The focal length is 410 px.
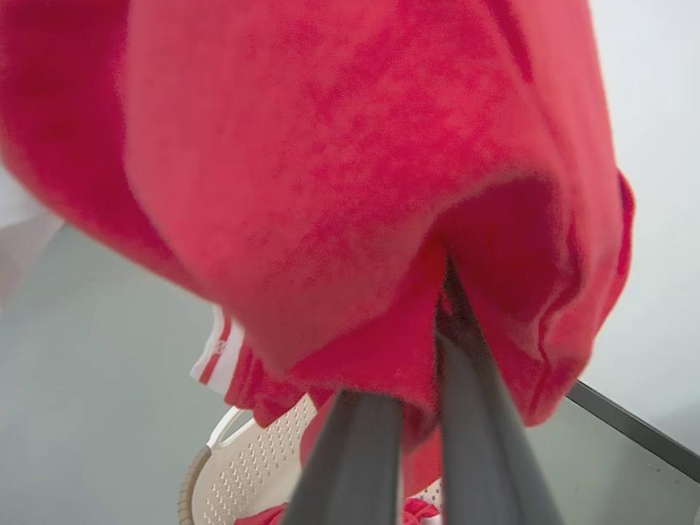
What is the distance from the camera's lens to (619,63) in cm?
38.0

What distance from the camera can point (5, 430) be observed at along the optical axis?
0.571 meters

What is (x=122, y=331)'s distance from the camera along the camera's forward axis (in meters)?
0.698

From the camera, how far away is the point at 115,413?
60.0 centimetres

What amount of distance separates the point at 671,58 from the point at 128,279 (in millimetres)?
854

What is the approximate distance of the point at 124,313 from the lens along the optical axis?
72.7 centimetres

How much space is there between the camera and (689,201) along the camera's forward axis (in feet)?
1.252

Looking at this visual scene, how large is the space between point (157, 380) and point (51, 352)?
17.0 centimetres

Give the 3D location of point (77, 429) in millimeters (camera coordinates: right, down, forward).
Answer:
(-354, 219, 579)

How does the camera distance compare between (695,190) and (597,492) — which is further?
(597,492)

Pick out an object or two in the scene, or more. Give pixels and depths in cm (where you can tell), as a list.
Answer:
- cream perforated basket (235, 469): 42.6 cm
- garment (326, 162)

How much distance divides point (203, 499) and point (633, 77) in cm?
58.1

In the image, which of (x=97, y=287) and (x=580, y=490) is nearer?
(x=580, y=490)

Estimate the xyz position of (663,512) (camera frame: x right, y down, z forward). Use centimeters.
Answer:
(42.2, 34.2, 50.4)

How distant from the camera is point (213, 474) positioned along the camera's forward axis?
15.90 inches

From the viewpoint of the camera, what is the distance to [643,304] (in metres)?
0.462

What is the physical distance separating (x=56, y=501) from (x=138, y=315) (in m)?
0.286
